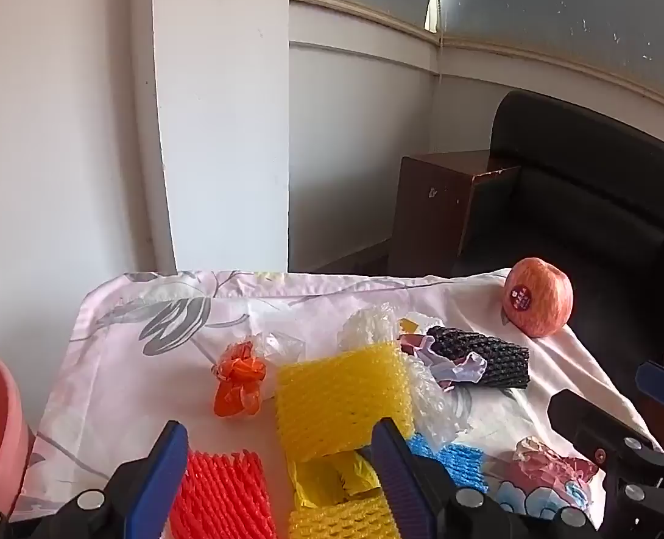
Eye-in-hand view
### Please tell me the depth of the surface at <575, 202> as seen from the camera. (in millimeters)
Maybe 948 millimeters.

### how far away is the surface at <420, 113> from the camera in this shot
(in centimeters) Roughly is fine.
Looks like 147 centimeters.

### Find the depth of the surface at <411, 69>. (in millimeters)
Looks like 1306 millimeters.

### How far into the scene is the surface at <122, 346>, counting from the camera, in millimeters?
283 millimeters.

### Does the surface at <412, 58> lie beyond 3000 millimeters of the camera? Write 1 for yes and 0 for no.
0

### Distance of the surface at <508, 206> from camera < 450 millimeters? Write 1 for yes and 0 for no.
0

